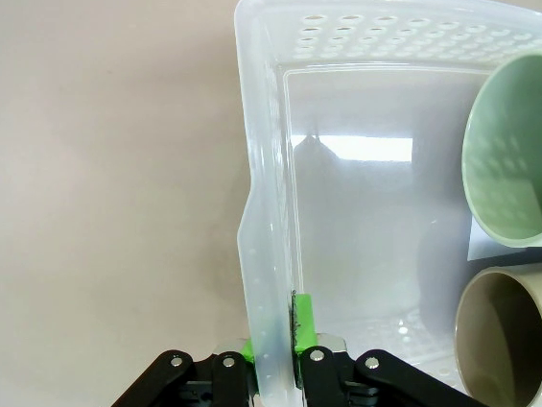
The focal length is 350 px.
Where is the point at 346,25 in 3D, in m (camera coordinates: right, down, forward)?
(0.027, -0.064, 0.112)

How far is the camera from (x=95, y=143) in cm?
18.4

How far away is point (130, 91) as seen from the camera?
6.91 inches

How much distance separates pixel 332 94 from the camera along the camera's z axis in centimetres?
16.9

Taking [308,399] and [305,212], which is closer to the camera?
[308,399]

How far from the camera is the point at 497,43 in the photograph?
0.123m

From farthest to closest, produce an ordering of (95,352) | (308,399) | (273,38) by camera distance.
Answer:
(95,352) > (273,38) > (308,399)

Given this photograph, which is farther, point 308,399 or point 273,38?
point 273,38

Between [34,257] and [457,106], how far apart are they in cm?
28.9

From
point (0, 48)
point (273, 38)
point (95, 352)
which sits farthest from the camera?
point (95, 352)

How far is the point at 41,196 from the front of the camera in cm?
19.4

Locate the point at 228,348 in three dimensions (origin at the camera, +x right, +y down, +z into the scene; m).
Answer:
(-0.016, 0.054, 0.120)

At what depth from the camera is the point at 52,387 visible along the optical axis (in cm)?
24.1

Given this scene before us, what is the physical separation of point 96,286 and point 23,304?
83 millimetres

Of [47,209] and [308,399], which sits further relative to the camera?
[47,209]

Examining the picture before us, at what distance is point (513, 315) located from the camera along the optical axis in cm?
17.5

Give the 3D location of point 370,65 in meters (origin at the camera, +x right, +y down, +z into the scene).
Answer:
(0.051, -0.071, 0.165)

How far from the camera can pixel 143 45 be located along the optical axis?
16.9cm

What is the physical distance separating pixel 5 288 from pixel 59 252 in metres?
0.080

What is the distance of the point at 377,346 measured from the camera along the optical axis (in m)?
0.205

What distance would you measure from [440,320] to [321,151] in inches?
5.34

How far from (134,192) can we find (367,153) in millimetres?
132

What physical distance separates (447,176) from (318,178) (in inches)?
2.93
